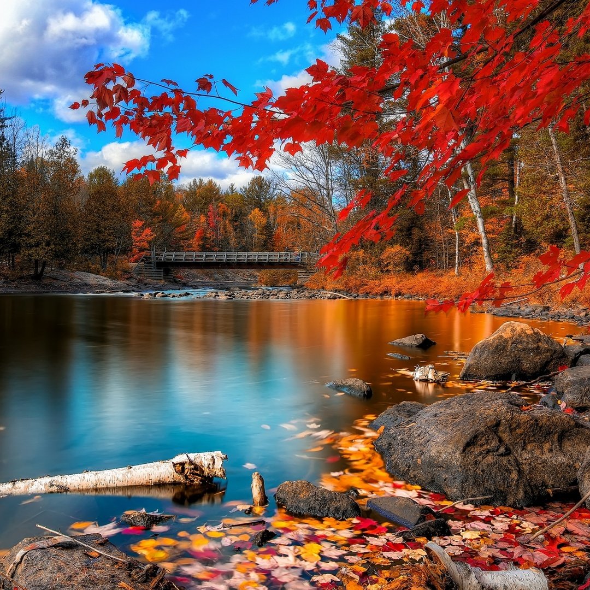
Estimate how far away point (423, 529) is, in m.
3.54
